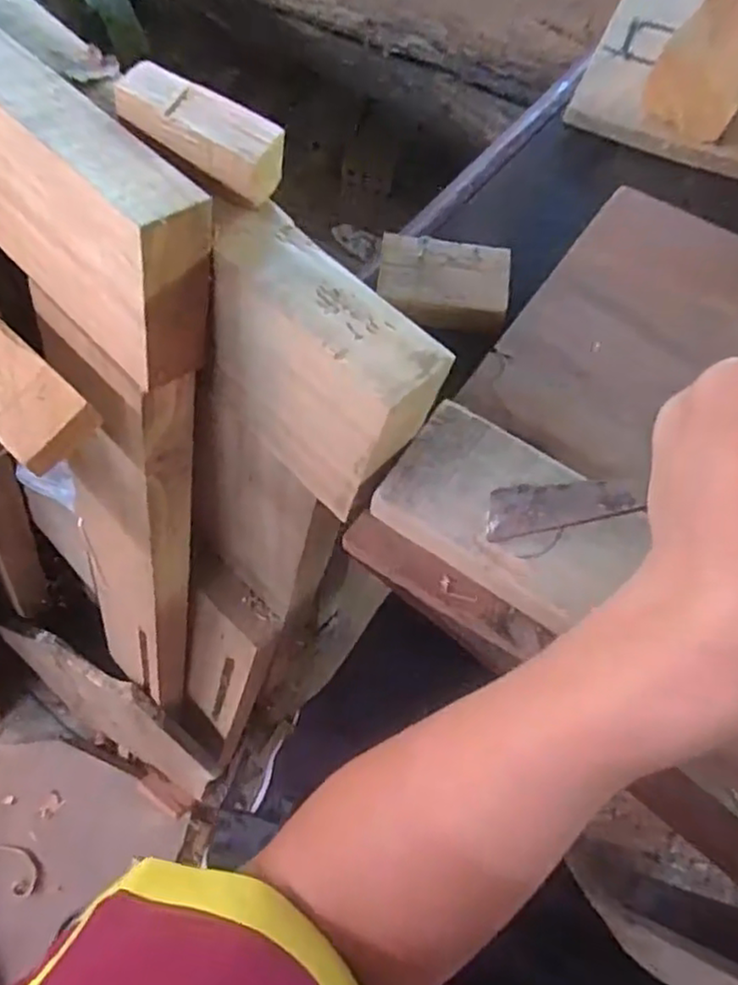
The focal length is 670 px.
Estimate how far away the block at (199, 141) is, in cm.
27.9
